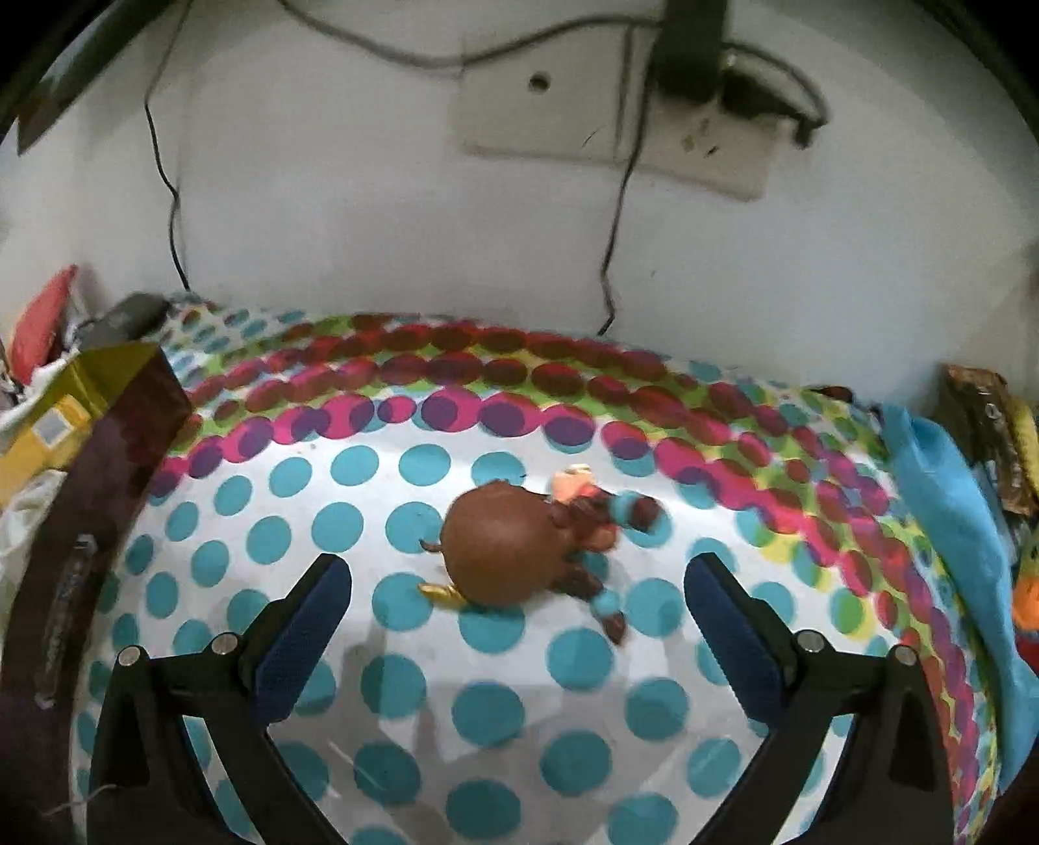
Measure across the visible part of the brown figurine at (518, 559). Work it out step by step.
Real size ≈ 3.8 cm
Endpoints: (513, 485), (522, 602)
Size in the image = √((522 − 513)² + (602 − 485)²) = 117 px
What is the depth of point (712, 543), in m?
0.156
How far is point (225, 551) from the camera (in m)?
0.140
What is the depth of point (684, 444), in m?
0.195
